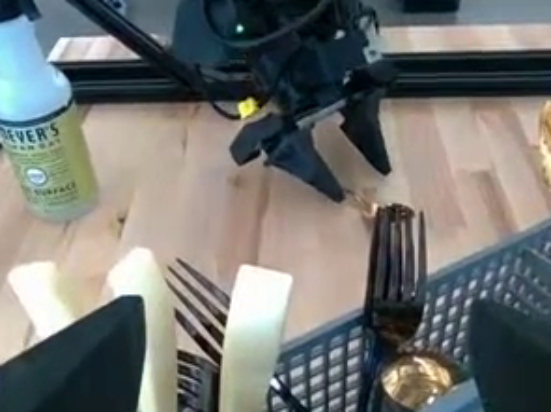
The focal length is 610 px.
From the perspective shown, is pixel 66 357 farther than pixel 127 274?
No

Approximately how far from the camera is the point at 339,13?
20.27 inches

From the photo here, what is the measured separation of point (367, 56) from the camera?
0.56 m

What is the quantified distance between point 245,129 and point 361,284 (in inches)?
6.79

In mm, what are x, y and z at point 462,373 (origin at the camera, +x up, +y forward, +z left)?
(-81, 293, -90)

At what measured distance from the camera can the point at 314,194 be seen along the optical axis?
0.57 meters

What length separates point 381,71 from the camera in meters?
0.57

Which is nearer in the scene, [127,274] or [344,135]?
[127,274]

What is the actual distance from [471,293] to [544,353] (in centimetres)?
26.7

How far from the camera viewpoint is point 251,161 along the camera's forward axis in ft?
2.00

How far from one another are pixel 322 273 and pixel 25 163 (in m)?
0.27

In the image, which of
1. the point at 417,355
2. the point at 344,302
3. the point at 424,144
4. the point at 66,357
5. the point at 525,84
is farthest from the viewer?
the point at 525,84

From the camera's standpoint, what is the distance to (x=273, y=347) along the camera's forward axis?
0.645ft

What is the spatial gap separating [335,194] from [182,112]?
0.23 m

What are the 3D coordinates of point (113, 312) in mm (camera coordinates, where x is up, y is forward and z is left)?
(-17, 94, 26)

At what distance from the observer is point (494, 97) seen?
2.243 feet

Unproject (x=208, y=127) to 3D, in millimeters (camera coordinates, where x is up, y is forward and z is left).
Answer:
(85, 661, 74)

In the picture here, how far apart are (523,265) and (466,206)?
21.5 cm

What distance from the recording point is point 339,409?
0.33m

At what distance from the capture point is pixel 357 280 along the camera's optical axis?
48.6 centimetres

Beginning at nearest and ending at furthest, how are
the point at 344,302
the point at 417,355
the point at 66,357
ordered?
the point at 66,357 < the point at 417,355 < the point at 344,302

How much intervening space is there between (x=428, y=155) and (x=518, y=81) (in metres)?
0.17

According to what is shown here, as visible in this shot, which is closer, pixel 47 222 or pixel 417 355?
pixel 417 355
